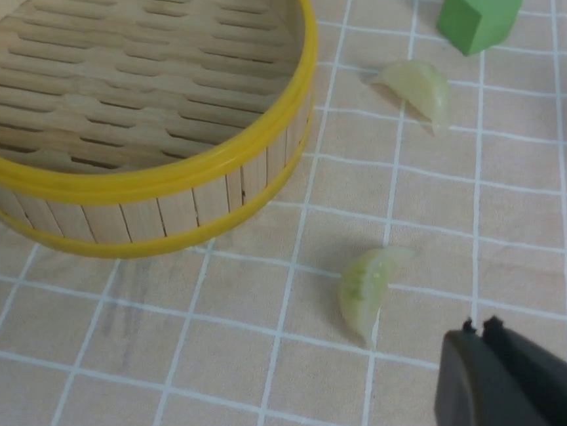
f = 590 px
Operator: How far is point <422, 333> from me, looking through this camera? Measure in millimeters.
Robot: 311 millimeters
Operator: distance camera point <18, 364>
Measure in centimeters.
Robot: 29.4 centimeters
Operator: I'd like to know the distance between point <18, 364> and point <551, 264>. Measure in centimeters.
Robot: 28.8 centimeters
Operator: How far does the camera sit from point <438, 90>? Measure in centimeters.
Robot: 37.5 centimeters
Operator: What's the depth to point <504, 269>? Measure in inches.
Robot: 13.2 inches
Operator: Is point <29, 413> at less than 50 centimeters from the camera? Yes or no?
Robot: Yes
